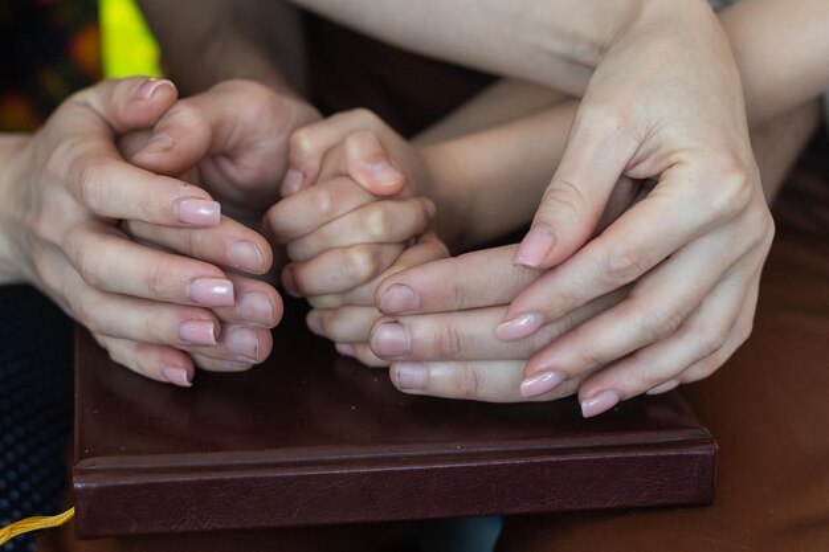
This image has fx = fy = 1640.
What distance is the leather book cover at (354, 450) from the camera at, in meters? 0.599 meters from the camera.
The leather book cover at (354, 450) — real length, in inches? Around 9.3 inches long.
